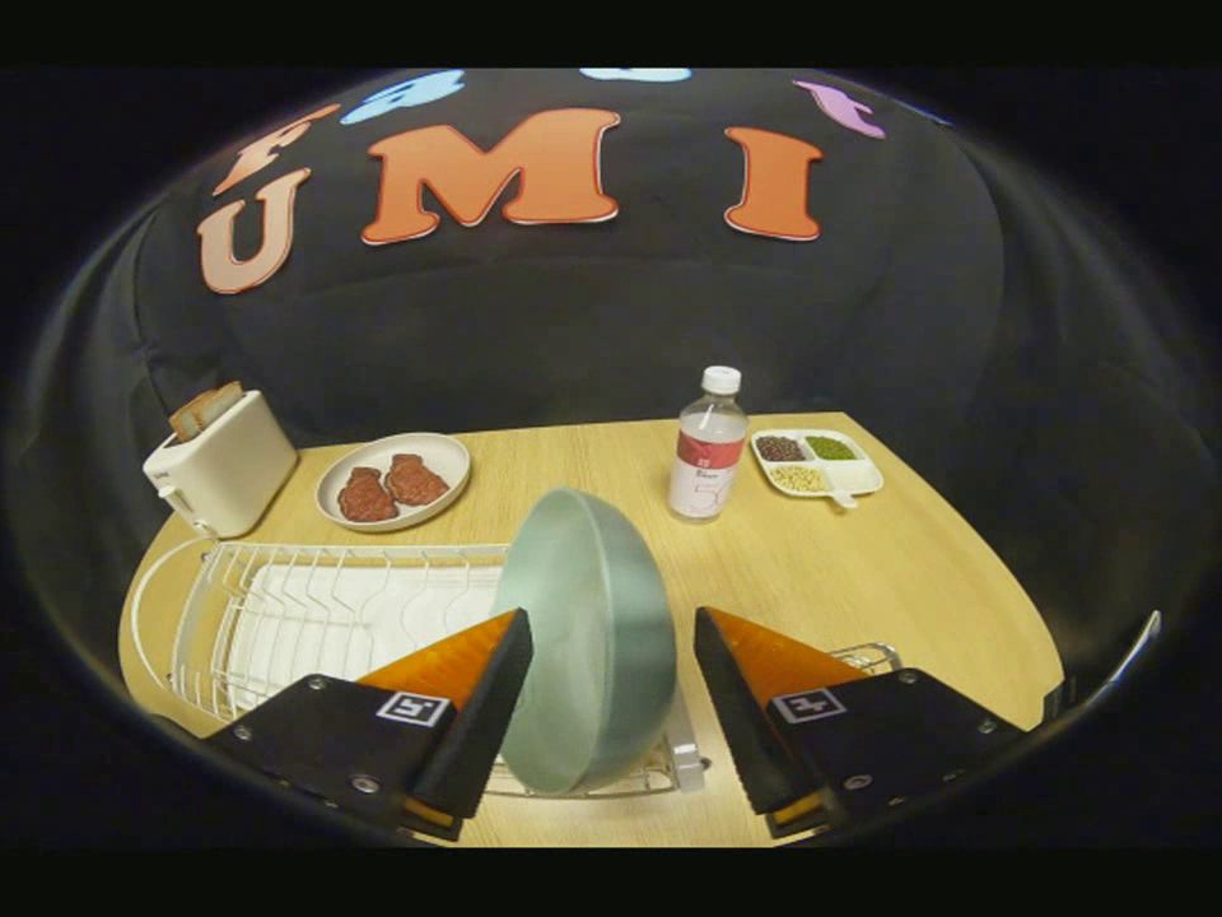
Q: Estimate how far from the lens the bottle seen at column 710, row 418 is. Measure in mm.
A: 337 millimeters
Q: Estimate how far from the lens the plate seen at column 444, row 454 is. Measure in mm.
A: 506 millimeters
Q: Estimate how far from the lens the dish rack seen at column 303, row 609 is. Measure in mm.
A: 300 millimeters
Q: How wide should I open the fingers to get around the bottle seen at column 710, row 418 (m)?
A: 0.056 meters
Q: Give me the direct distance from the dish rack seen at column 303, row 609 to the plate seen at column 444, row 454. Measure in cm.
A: 28.3 centimeters
